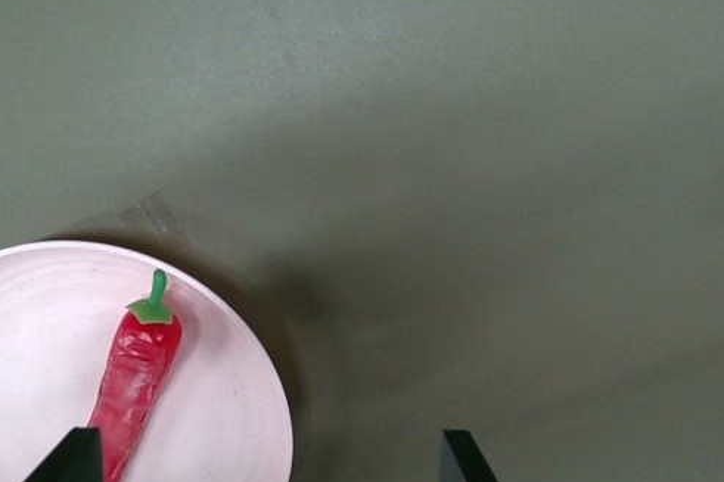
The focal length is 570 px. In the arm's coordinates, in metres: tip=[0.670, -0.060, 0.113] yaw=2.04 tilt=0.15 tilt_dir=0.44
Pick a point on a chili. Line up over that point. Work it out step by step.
Chili: pixel (133, 375)
Spot straight below the gripper: (289, 294)
Error right in the picture: about -0.074 m
Error up in the picture: about -0.030 m
Picture right, in the arm's axes = (cos(yaw), sin(yaw)) = (cos(2.04), sin(2.04)) = (-0.452, 0.892)
Picture up, in the arm's axes = (-sin(yaw), cos(yaw)) = (-0.892, -0.452)
Move = error right * picture right + error up * picture up = -0.074 * (-0.452, 0.892) + (-0.030) * (-0.892, -0.452) = (0.060, -0.052) m
New position = tip + move = (0.670, -0.060) + (0.060, -0.052) = (0.730, -0.112) m
Length of the move = sqrt(0.060^2 + (-0.052)^2) = 0.079 m
Already lined up (within 0.02 m)? 0.079 >= 0.02, so no
